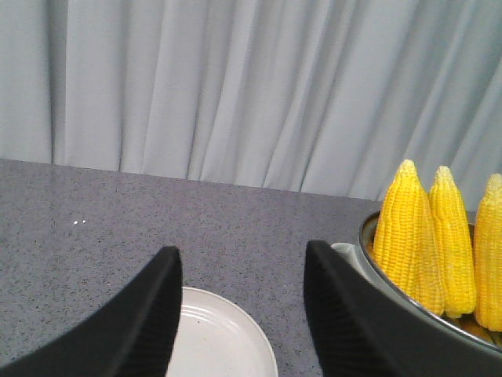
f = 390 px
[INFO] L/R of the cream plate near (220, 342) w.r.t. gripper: Left.
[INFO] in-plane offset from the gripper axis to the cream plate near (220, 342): 0.7 inches to the left, then 10.1 inches down.
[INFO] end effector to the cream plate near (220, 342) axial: 9.0 inches.
